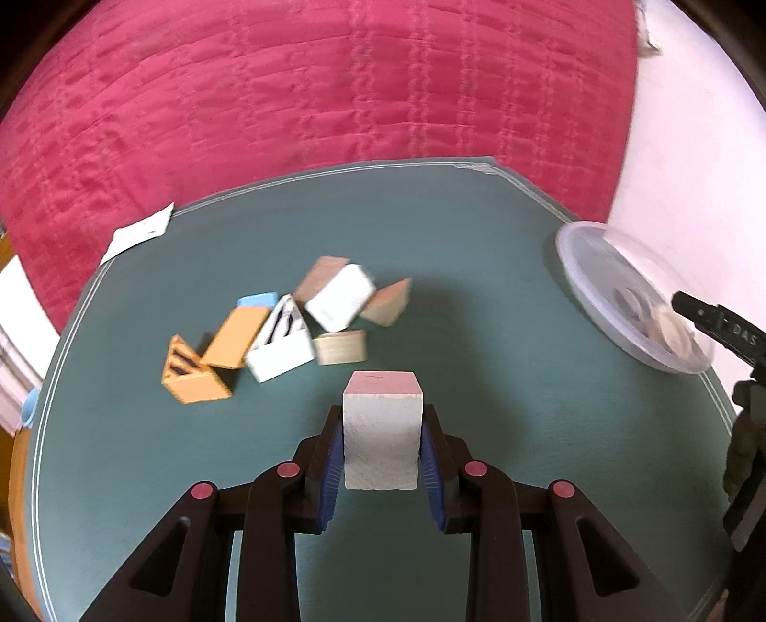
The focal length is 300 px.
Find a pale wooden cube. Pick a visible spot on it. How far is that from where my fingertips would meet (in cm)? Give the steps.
Where the fingertips would meet: at (384, 413), depth ~ 13.1 cm
Pale wooden cube: at (381, 402), depth ~ 10.6 cm
Ahead = object depth - fingertip depth = 10.6 - 13.1 = -2.5 cm
Right of the fingertips ~ -0.1 cm
Down from the fingertips ~ -1.1 cm
Distance = sqrt(ahead**2 + right**2 + down**2) = sqrt((-2.5)**2 + (-0.1)**2 + (-1.1)**2) = 2.7 cm
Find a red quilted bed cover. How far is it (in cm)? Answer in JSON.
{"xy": [256, 102], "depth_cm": 34.0}
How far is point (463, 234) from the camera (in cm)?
30.5
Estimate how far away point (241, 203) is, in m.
0.381
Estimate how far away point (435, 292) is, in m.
0.243
